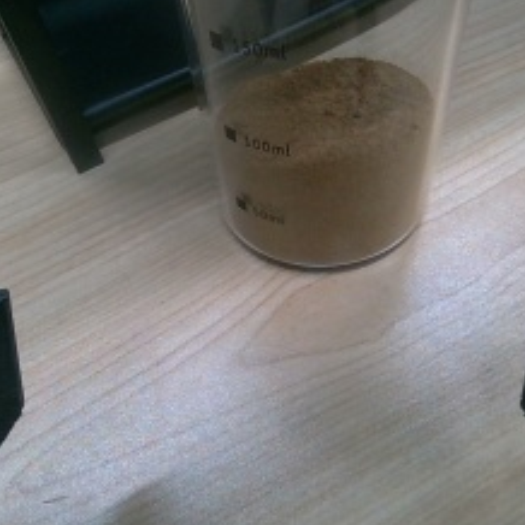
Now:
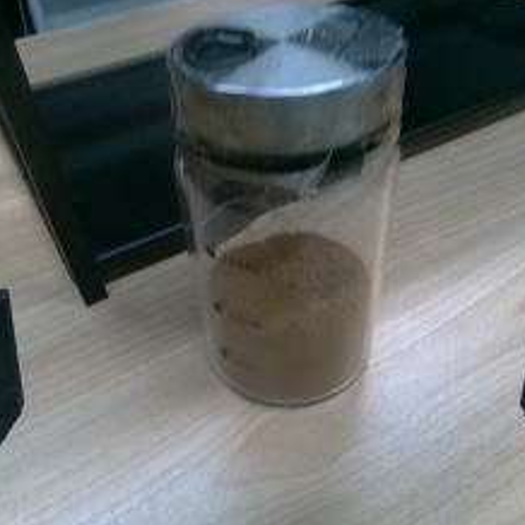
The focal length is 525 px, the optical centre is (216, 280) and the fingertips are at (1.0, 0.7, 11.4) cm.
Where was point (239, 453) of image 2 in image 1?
[264, 327]
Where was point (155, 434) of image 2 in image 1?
[161, 309]
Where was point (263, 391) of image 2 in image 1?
[293, 252]
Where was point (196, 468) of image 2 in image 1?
[211, 345]
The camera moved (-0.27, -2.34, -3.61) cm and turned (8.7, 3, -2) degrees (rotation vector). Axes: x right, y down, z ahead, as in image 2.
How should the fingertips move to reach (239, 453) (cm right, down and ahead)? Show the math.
Same point in image 1: (264, 327)
Lens distortion: small
Without the rotation = (264, 327) rotated by (-8.7, -3, 2) degrees = (234, 410)
Parallax in y = 410 - 453 = -43 px
Pixels from centre = 410 - 280 = 130 px
Depth = (focal length · move down - pixels from centre · move ahead) / parallax = (525 · (-2.34) - 130 · (-3.61)) / (-43) = (-1228.5 - (-469.3)) / (-43) = -759.2 / (-43) = 17.7 cm
Right of the camera = (x - centre x) · depth / focal length = (239 - 216) · 17.7 / 525 = 0.8 cm
Down from the camera = (y - centre y) · depth / focal length = (453 - 280) · 17.7 / 525 = 5.8 cm
From the fingertips = (right, down, depth) - fingertips = (0.8, 5.8, 17.7) - (1.0, 0.7, 11.4) = (-0.2, 5.1, 6.3) cm
Would closing now pinch that exact spot? no
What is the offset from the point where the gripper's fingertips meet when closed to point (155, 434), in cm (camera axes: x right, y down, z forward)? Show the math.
Same point in image 1: (161, 309)
Lens distortion: small
Without the rotation = (161, 309) rotated by (-8.7, -3, 2) degrees = (129, 388)
Parallax in y = 388 - 434 = -46 px
Pixels from centre = 388 - 280 = 108 px
Depth = (focal length · move down - pixels from centre · move ahead) / parallax = (525 · (-2.34) - 108 · (-3.61)) / (-46) = (-1228.5 - (-389.88)) / (-46) = -838.62 / (-46) = 18.2 cm
Right of the camera = (x - centre x) · depth / focal length = (155 - 216) · 18.2 / 525 = -2.1 cm
Down from the camera = (y - centre y) · depth / focal length = (434 - 280) · 18.2 / 525 = 5.3 cm
From the fingertips = (right, down, depth) - fingertips = (-2.1, 5.3, 18.2) - (1.0, 0.7, 11.4) = (-3.1, 4.6, 6.8) cm
Would closing now pinch that exact spot? no
